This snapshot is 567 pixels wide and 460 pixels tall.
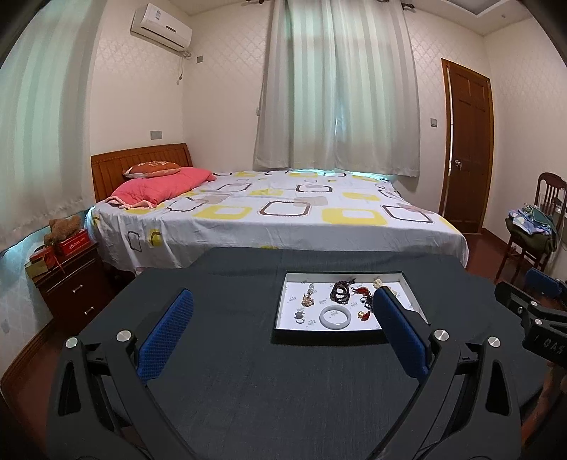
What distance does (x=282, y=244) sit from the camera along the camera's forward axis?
80.6 cm

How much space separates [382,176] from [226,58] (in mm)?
2082

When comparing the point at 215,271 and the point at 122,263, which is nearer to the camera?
the point at 215,271

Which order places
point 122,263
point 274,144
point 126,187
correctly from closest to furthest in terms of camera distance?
point 122,263, point 126,187, point 274,144

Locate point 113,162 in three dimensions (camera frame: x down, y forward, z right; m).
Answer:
(-0.492, 1.200, -1.262)

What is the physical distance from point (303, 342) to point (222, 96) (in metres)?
2.36

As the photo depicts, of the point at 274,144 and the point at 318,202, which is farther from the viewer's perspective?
the point at 274,144

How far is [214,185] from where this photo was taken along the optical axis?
1594 mm

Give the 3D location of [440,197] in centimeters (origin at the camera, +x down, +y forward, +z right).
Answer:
(-34.5, 196.6, 174.5)

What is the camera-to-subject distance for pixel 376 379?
0.934ft

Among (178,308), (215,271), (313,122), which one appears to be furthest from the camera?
(313,122)

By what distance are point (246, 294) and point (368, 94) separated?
2.05 metres

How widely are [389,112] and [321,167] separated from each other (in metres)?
0.90

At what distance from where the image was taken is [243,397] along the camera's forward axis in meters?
0.27

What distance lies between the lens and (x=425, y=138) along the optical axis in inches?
69.58

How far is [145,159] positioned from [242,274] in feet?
5.28

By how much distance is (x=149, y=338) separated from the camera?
0.07 meters

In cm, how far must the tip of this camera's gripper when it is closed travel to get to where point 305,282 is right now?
45.5

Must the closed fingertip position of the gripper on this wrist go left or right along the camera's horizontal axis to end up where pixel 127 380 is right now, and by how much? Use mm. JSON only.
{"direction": "left", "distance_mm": 48}

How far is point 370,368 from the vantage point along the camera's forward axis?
0.31m

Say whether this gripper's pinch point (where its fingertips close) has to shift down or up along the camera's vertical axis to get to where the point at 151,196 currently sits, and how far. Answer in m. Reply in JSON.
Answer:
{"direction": "up", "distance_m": 0.223}

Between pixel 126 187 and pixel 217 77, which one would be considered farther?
pixel 217 77

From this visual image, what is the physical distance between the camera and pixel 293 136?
1.92 metres

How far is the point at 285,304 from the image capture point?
49.0 centimetres

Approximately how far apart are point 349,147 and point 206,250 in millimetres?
1627

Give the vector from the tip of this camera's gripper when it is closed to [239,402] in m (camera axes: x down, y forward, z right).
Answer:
(0.240, 0.129, -0.070)

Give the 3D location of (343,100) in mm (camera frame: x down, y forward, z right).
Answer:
(-1201, 1737, 562)
